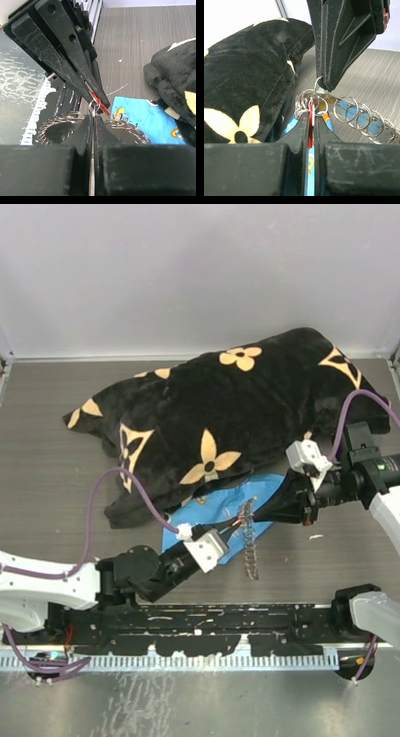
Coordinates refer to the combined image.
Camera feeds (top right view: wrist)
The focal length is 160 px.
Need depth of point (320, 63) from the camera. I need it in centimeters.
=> The camera is separated from point (320, 63) by 13.8 cm.
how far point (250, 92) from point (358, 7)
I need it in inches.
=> Taking depth into account, point (250, 92) and point (358, 7) are 10.6 in apart.
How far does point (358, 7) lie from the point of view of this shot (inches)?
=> Seen from the camera, point (358, 7) lies at a depth of 5.6 in.
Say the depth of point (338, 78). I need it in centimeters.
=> In this image, the depth of point (338, 78) is roughly 14.3 cm.
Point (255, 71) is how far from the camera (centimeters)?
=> The z-distance from the camera to point (255, 71) is 37.3 cm.
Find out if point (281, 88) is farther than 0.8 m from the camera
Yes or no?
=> no
